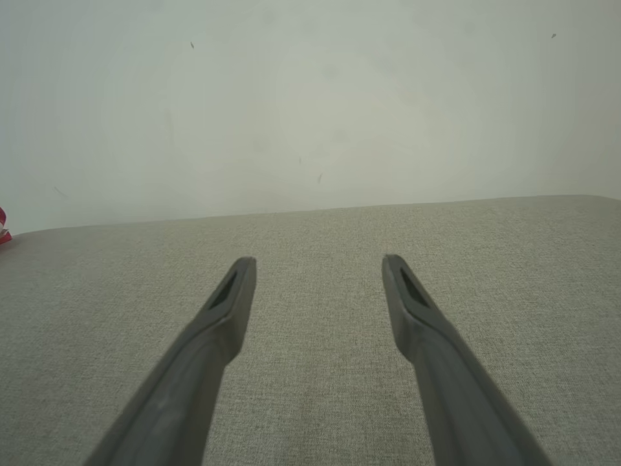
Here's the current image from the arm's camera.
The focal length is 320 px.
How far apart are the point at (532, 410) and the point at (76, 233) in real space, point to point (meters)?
Approximately 0.576 m
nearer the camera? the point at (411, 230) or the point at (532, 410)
The point at (532, 410)
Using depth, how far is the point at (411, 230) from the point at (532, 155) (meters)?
Approximately 0.319 m
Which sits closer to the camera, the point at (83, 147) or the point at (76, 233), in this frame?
The point at (76, 233)
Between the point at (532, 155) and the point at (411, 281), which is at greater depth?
The point at (532, 155)
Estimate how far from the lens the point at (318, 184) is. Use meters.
Approximately 0.579 m
